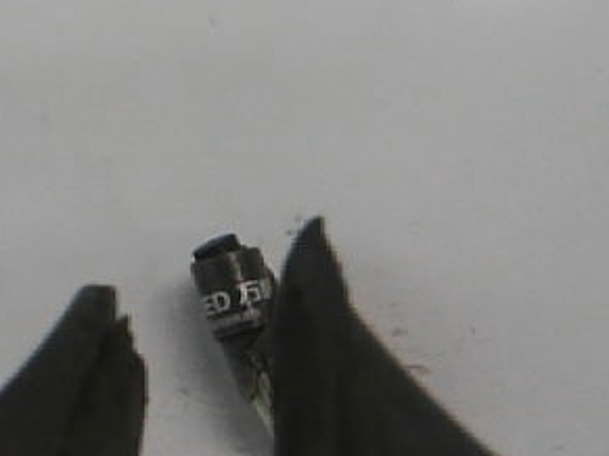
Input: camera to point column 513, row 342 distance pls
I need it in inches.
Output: 11.4
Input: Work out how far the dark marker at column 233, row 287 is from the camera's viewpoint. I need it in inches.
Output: 10.2
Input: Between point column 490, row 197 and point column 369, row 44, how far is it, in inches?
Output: 2.1
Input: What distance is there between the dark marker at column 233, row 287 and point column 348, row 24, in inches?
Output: 3.1
